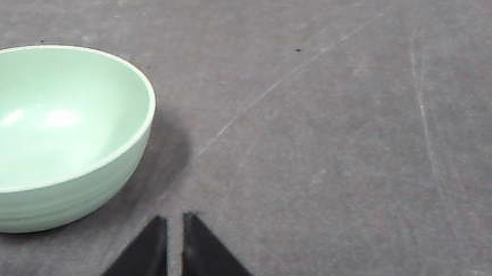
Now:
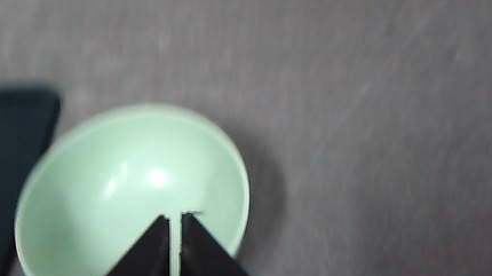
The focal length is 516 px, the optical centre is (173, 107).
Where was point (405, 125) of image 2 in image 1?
[309, 112]
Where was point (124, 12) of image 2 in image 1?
[52, 15]
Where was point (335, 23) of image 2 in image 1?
[252, 41]
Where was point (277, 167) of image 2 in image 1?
[184, 134]
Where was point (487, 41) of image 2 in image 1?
[383, 64]
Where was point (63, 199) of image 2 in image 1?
out of view
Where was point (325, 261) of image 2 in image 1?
[223, 207]
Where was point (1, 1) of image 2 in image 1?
out of view
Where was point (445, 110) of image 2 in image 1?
[345, 105]
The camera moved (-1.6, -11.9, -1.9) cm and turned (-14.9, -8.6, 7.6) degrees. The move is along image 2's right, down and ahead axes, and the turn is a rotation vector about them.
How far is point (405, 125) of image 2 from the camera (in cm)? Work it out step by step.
Same point in image 1: (309, 112)
Lens distortion: small
Corrected for the turn = (309, 112) rotated by (14.9, 8.6, -7.6) degrees = (393, -54)
Shift in y = -54 - 125 = -179 px
Pixels from centre = -54 - 107 = -161 px
Depth = (focal length * move down - pixels from centre * move ahead) / shift = (516 * (-11.9) - (-161) * (-1.9)) / (-179) = (-6140.4 - 305.9) / (-179) = -6446.3 / (-179) = 36.0 cm
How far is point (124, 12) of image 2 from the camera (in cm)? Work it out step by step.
Same point in image 1: (52, 15)
Lens distortion: small
Corrected for the turn = (52, 15) rotated by (14.9, 8.6, -7.6) degrees = (104, -116)
Shift in y = -116 - 12 = -128 px
Pixels from centre = -116 - 107 = -223 px
Depth = (focal length * move down - pixels from centre * move ahead) / shift = (516 * (-11.9) - (-223) * (-1.9)) / (-128) = (-6140.4 - 423.7) / (-128) = -6564.1 / (-128) = 51.3 cm
